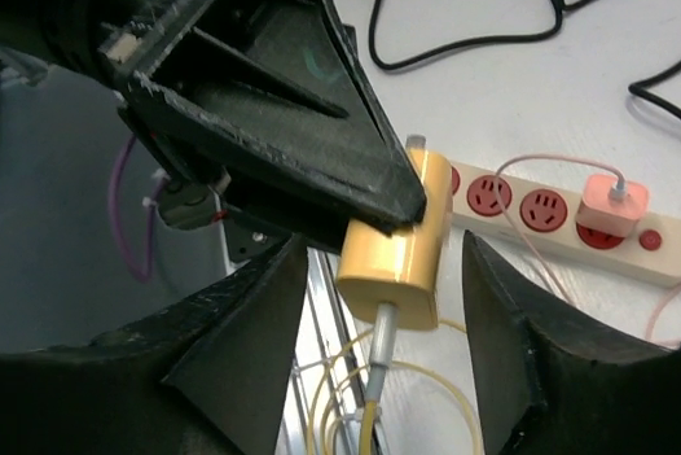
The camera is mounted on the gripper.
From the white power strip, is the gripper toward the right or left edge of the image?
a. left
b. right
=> a
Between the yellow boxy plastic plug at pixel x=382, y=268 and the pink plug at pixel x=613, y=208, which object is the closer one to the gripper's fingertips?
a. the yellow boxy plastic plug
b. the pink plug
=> a
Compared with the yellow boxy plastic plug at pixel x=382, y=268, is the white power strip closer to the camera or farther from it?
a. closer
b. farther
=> b
